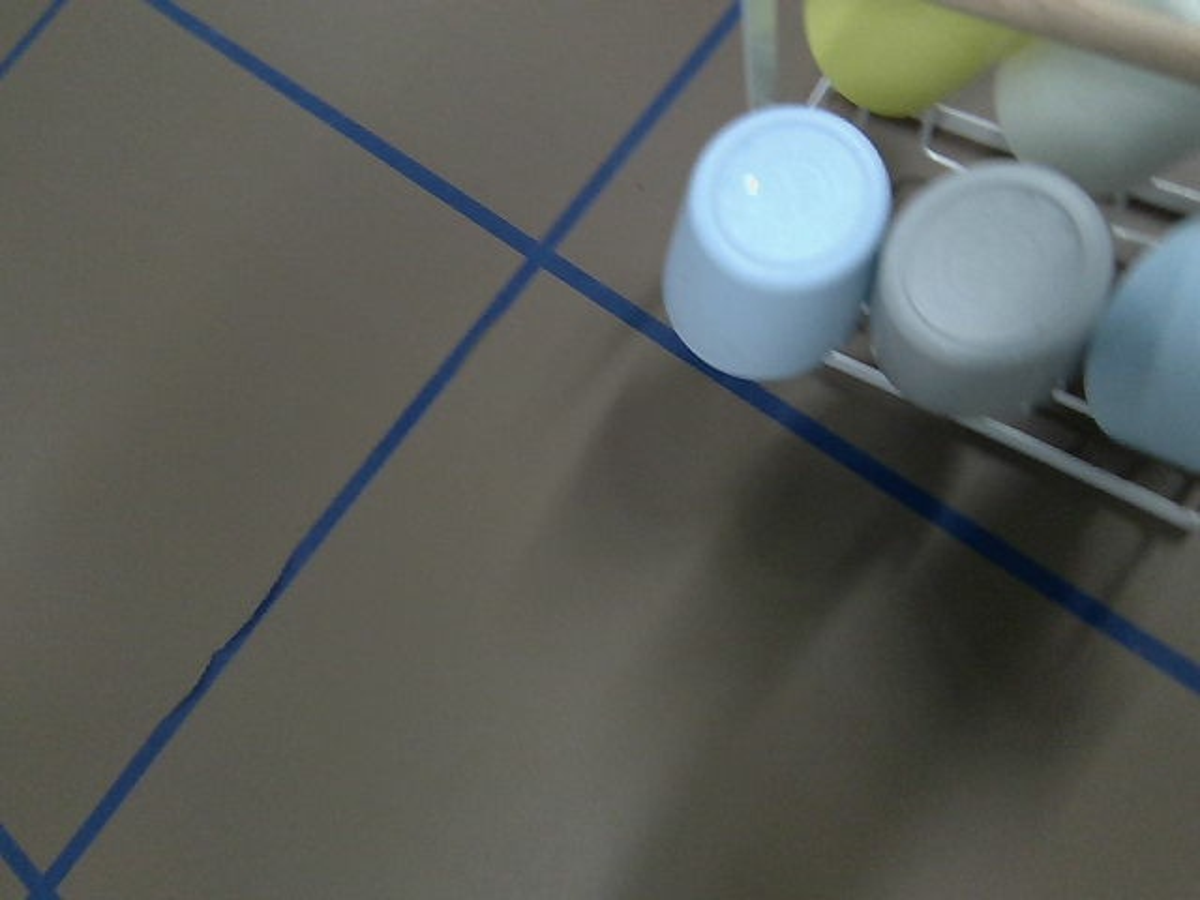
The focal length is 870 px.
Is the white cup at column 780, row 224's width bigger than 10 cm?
No.
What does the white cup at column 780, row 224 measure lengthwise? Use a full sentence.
The longest side of the white cup at column 780, row 224 is approximately 9.0 cm.
